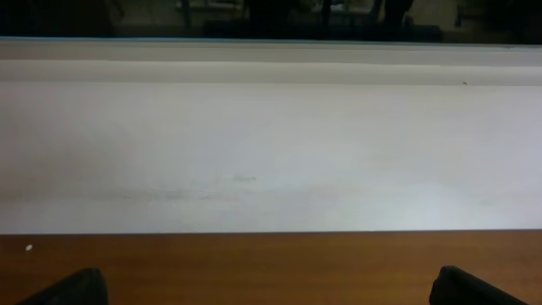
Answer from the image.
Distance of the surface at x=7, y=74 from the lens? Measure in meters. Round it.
around 0.40 meters

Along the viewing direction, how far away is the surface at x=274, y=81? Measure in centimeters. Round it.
around 42 centimeters

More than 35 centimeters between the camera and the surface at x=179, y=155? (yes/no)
yes

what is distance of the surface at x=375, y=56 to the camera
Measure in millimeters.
around 419 millimeters

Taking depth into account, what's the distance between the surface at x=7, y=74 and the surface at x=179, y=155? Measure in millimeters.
around 226 millimeters

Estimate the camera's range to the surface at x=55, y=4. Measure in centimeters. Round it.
around 41 centimeters

